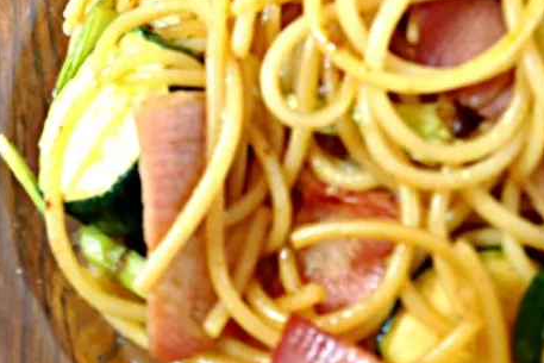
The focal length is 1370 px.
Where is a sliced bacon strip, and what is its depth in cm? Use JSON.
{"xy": [161, 210], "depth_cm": 22.9}
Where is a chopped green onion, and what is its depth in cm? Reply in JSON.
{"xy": [85, 235], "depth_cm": 25.1}
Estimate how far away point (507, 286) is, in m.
0.23
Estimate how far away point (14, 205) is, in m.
0.26
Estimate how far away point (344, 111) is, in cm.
23.2
